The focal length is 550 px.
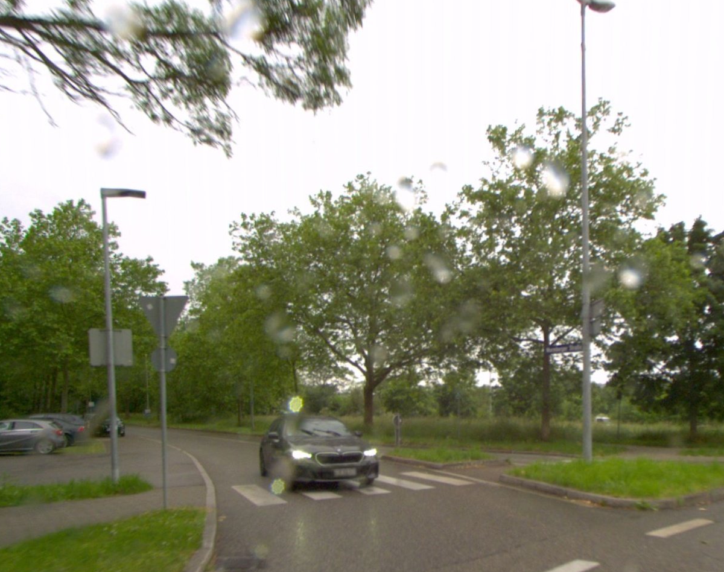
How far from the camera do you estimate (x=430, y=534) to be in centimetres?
680

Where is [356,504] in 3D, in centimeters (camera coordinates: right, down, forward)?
(-10, 388, 945)

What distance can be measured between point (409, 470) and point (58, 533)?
30.2ft

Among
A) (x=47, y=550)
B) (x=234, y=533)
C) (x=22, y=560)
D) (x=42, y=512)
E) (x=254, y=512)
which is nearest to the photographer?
(x=22, y=560)

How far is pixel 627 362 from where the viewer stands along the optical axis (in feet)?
79.9

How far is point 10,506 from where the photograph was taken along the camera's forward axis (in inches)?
401

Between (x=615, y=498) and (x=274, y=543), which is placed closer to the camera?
(x=274, y=543)

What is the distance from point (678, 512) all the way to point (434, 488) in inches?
205

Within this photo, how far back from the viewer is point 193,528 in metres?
7.51

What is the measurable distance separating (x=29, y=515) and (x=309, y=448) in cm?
477

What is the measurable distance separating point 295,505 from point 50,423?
726 inches

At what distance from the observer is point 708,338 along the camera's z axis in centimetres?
2015

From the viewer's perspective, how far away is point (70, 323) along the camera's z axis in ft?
118

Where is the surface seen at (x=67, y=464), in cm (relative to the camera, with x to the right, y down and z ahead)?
(-994, 624, 1988)

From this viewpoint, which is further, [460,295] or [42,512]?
[460,295]

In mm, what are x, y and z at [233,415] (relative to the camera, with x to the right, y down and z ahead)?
(-13442, 14023, 60283)

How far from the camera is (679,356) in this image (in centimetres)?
2115

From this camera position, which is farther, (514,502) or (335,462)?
(335,462)

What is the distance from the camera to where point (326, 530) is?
292 inches

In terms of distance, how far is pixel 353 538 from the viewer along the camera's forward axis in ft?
22.3

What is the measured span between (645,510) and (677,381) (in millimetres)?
19422

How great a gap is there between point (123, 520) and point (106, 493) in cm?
286

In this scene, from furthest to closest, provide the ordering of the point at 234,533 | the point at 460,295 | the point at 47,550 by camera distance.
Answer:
the point at 460,295 > the point at 234,533 > the point at 47,550
